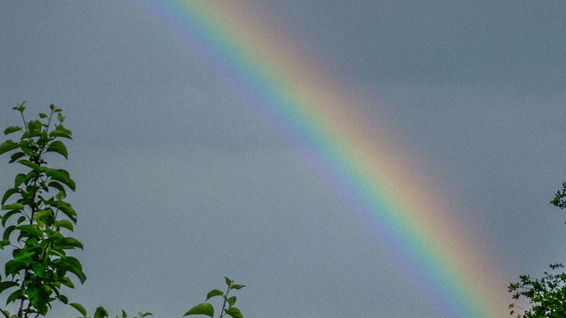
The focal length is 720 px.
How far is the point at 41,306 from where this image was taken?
418cm

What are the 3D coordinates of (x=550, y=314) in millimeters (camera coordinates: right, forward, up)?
(10404, 27320, -6070)

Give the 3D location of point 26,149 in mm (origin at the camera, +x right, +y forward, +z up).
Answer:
(-1524, 4465, 56)

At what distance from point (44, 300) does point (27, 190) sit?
691mm

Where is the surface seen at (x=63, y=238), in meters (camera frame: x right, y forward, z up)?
(-1.22, 4.16, -0.45)

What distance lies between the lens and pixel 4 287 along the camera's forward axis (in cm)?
424

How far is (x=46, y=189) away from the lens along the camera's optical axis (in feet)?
14.7

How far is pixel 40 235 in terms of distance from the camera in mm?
4163

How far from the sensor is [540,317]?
27.5 m

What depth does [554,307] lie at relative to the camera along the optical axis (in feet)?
89.5

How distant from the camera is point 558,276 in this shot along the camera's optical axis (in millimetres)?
28694

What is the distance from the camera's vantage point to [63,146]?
15.0 ft

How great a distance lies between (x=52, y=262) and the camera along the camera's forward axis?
4.18 meters
